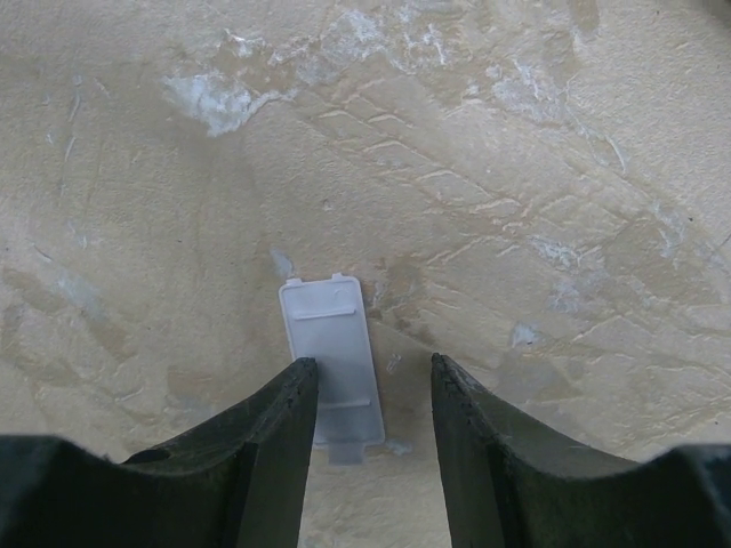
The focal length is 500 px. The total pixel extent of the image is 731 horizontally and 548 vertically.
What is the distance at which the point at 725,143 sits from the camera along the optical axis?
0.443ft

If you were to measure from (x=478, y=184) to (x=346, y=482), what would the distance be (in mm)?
106

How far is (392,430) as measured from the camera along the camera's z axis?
0.160 m

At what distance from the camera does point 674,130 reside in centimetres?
13.4

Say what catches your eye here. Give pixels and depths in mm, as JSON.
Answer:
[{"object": "table", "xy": [627, 228], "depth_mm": 142}]

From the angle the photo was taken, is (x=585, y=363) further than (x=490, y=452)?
Yes

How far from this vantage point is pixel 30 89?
0.434ft

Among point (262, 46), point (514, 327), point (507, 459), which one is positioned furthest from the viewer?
point (514, 327)

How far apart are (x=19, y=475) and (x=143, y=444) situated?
146 millimetres

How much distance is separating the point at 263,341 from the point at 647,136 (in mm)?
125

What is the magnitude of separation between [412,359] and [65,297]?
10.5cm

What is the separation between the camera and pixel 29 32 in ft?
0.422

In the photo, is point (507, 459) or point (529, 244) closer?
point (507, 459)

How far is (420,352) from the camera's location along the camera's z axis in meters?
0.152

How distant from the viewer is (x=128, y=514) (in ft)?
0.139

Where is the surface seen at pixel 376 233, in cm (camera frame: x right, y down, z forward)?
(0.3, -1.2, 14.2)

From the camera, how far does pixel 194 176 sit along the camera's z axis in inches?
5.44

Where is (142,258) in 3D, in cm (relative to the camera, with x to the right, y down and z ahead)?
(-6.4, -0.4, 14.5)
